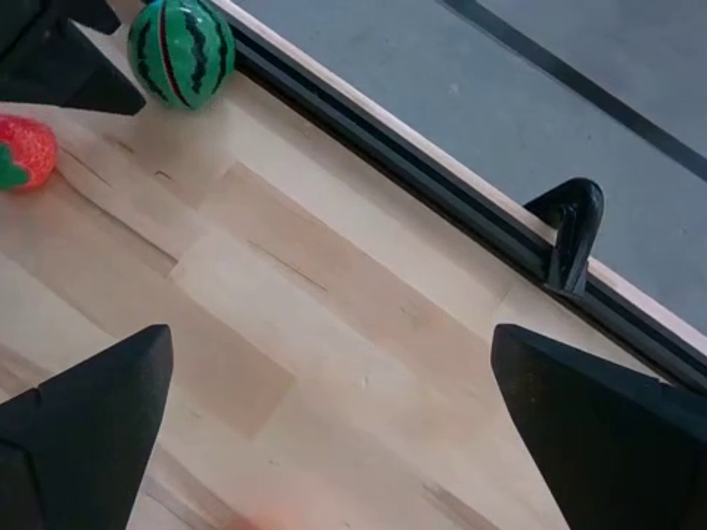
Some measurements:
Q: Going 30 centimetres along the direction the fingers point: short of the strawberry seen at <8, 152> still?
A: nope
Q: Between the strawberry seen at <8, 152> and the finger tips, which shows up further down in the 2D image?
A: the finger tips
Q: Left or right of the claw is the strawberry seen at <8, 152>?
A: left
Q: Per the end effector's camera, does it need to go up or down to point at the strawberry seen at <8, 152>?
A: up
